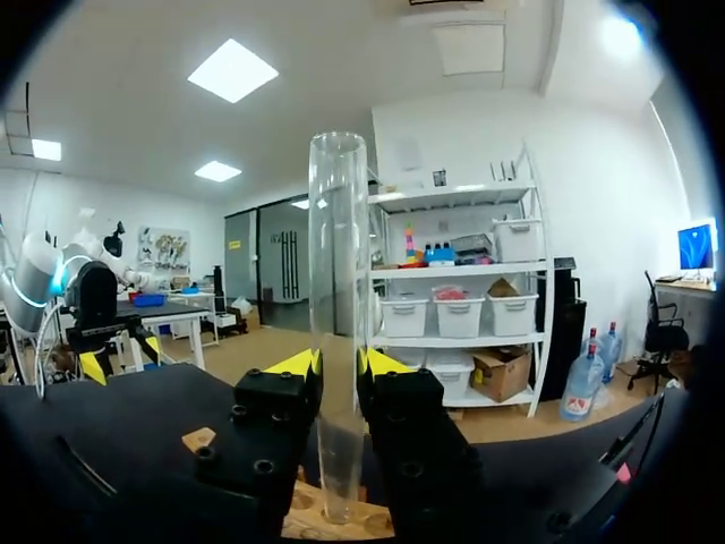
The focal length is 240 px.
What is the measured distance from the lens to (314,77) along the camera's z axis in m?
1.66

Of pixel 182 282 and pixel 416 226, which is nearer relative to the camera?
pixel 416 226

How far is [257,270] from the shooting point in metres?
4.22

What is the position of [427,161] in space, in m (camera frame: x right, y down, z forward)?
(0.650, -0.838, 1.759)

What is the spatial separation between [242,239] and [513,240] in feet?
15.07

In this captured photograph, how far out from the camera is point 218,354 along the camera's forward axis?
8.355 ft

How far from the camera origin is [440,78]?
60.36 inches

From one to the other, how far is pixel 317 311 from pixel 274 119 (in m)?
2.92

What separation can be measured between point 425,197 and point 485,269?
581 millimetres

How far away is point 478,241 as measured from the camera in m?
1.31

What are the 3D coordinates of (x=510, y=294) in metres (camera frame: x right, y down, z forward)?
(1.043, 0.194, 1.278)

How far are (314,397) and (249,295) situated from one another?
468.4 cm

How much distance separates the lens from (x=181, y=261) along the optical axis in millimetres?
4159

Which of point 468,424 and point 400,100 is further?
point 400,100

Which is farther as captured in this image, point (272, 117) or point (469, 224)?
point (272, 117)

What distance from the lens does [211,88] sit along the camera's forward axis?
1311mm

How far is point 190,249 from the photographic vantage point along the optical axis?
14.302ft

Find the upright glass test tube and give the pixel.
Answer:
(338,285)

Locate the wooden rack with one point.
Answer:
(323, 525)
